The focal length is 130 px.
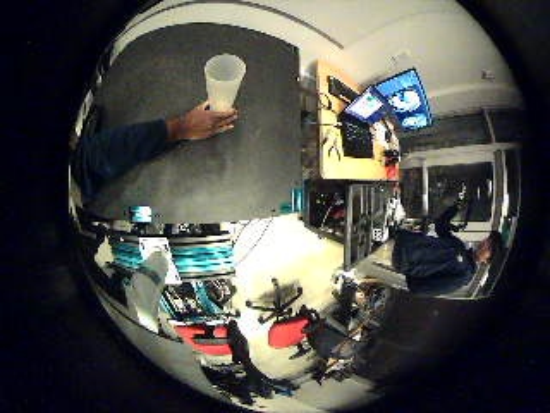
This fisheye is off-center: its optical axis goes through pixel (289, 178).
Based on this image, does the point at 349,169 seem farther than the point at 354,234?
Yes

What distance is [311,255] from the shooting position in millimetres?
1483

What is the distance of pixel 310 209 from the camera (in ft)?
4.215

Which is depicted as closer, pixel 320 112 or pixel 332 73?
pixel 320 112

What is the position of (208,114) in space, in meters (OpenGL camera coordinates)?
(-0.202, 0.135, -0.226)

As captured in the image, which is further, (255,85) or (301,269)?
(301,269)

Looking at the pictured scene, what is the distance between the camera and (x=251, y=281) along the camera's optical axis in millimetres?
1035

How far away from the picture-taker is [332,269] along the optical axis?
168.0 cm

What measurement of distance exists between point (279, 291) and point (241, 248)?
28.73 inches

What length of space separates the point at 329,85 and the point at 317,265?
1.940 meters

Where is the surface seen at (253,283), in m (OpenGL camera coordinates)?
(-0.493, -1.102, -1.040)

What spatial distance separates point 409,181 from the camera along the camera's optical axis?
5.163ft

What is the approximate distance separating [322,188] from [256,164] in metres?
1.043

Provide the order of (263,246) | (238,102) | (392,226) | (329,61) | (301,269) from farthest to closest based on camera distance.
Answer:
1. (301,269)
2. (263,246)
3. (392,226)
4. (329,61)
5. (238,102)

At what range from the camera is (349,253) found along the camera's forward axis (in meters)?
0.534

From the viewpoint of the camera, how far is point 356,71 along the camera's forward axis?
0.721m

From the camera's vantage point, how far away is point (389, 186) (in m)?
1.001

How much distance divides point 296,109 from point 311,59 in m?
0.512

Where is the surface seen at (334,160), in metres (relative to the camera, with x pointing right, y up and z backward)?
(0.162, 0.075, -0.619)

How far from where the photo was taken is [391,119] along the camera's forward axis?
1.156 m

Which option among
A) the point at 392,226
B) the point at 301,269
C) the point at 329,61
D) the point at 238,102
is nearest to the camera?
the point at 238,102

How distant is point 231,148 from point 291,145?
0.213 m

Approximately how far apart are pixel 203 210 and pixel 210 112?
257 millimetres
